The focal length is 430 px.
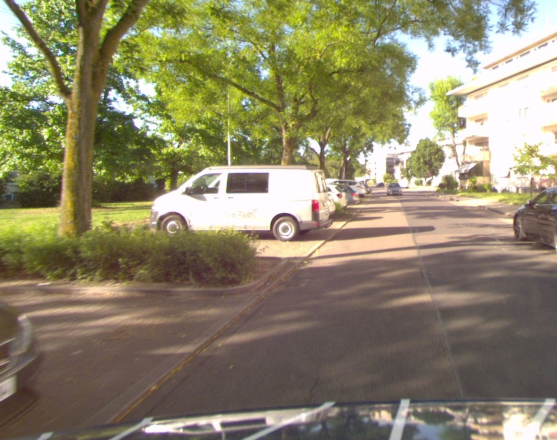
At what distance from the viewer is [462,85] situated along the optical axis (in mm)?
43953

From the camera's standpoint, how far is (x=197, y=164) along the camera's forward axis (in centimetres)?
3406

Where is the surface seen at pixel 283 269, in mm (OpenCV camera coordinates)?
(179, 911, 8318)

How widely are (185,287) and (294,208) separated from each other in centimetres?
494

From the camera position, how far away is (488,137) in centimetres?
4255

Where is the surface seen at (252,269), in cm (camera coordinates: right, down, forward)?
(-37, 90, 847)

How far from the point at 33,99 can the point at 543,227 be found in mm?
25460

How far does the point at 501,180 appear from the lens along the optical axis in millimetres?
39917

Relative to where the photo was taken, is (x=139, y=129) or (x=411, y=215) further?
(x=139, y=129)

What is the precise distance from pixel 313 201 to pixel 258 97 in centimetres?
755

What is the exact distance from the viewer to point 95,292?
7.27m

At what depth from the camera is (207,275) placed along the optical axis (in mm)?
6894

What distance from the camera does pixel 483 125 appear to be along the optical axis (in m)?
41.4

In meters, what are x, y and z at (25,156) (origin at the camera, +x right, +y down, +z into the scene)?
(-11.24, -3.11, 24.51)

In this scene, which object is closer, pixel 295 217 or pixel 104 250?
pixel 104 250

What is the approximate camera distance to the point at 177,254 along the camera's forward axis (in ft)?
24.4

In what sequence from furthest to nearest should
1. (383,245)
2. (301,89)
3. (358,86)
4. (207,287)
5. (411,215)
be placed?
(411,215)
(358,86)
(301,89)
(383,245)
(207,287)

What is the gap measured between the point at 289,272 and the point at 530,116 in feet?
118

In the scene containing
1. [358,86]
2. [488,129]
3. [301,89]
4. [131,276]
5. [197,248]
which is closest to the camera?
[131,276]

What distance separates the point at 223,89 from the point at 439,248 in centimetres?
1152

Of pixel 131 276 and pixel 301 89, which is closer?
pixel 131 276

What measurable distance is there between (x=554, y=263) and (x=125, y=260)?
724cm

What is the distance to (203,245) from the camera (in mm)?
7476
